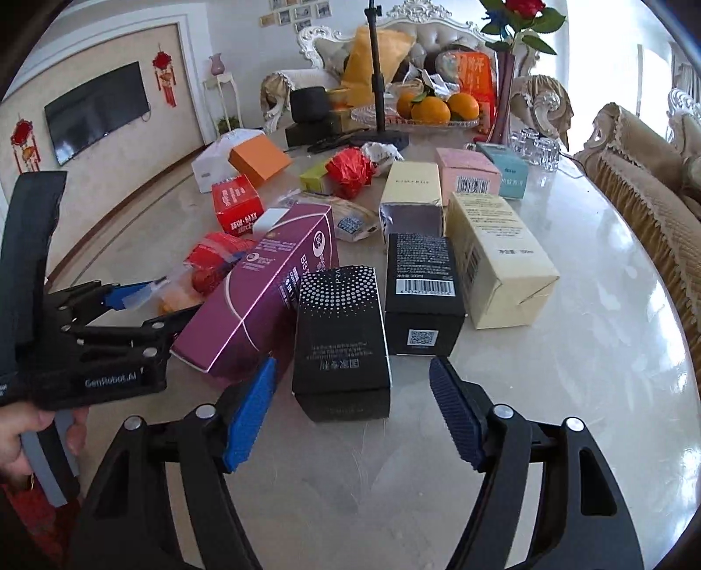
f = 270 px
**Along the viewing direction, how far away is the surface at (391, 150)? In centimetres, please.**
Roughly 29.7 centimetres.

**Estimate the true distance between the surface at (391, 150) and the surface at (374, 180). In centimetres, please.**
roughly 4.6 centimetres

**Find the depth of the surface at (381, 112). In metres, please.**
Roughly 0.404 metres.

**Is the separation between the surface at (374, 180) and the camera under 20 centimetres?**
Nope

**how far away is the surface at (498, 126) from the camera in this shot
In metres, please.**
0.329 metres, roughly.

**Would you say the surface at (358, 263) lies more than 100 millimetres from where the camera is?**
Yep

